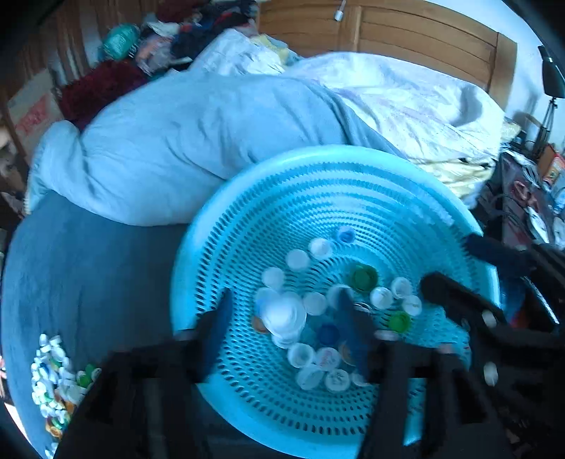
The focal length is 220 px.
Question: Identify whichever of point x=209, y=299 and the white cap located at x=284, y=318 lies farther from the camera.
Answer: Farther: the white cap located at x=284, y=318

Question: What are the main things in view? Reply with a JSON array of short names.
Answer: ["basket", "bottle caps", "bed", "bedding", "wooden headboard", "pile of clothes", "black gripper"]

Question: If you measured from the camera, would point x=426, y=313 or the rumpled light-blue duvet located at x=198, y=141 be closer?
Answer: The closer one is point x=426, y=313.

Question: How far from the cyan perforated basket located at x=226, y=226 is the white cap located at x=284, y=318, in cm?
Answer: Somewhere around 13.3 centimetres.

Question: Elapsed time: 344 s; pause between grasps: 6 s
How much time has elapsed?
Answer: The elapsed time is 344 s.

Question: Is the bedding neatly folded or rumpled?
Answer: The bedding is rumpled.

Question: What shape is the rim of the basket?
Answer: The rim of the basket is round.

